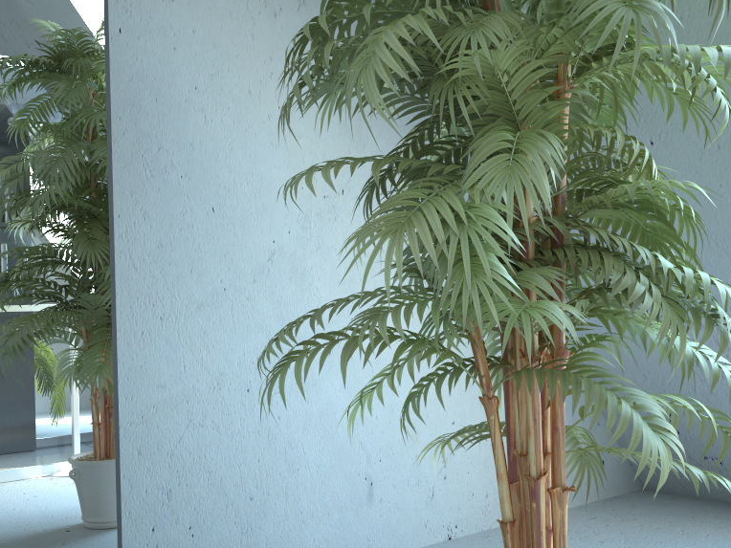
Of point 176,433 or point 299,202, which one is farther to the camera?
point 299,202

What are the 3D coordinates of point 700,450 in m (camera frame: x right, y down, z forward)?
(1.24, 0.65, 3.15)

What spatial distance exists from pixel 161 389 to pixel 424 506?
1023mm

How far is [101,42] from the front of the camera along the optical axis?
221cm

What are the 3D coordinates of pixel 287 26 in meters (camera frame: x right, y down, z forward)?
(-0.24, -0.75, 2.56)

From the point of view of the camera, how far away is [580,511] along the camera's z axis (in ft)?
10.4

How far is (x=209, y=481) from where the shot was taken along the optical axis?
231 cm

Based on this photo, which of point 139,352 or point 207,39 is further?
point 207,39

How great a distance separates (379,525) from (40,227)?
1.37 meters

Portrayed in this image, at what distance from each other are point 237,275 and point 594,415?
51.6 inches

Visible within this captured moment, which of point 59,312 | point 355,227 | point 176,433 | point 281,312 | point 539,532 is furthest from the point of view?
point 355,227

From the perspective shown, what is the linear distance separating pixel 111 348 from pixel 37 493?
392mm

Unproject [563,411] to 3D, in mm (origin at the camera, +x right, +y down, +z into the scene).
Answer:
(359, 251, 1547)

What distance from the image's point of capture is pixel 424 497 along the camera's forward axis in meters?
2.79

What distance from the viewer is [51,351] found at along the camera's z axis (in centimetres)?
209

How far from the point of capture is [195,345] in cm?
231

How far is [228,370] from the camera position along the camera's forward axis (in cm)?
237

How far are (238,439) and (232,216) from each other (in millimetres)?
630

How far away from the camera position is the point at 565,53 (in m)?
1.56

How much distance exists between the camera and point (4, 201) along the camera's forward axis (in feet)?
6.69

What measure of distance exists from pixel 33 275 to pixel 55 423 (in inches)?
14.5

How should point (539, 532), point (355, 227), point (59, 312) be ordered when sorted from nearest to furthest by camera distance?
point (539, 532) < point (59, 312) < point (355, 227)

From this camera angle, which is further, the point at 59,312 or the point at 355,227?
the point at 355,227
